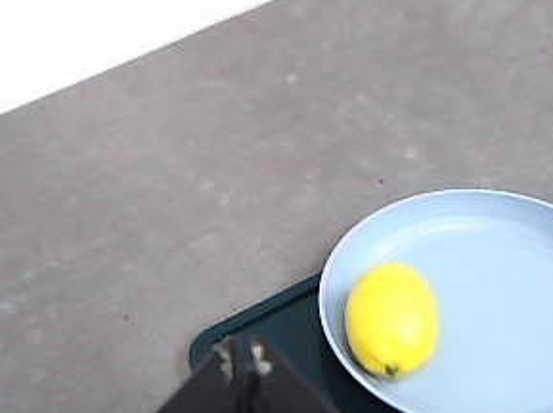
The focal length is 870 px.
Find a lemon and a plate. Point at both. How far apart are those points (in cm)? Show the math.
Lemon: pixel (393, 306), depth ≈ 52.4 cm
Plate: pixel (546, 316), depth ≈ 57.0 cm
Difference in the image plane ≈ 10.9 cm
Depth difference = 57.0 − 52.4 = 4.6 cm
Straight-line distance = √(difference in the image plane² + depth difference²) = √(10.9² + 4.6²) = 11.8 cm
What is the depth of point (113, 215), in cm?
68.8
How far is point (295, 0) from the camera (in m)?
0.902
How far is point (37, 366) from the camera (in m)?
0.585
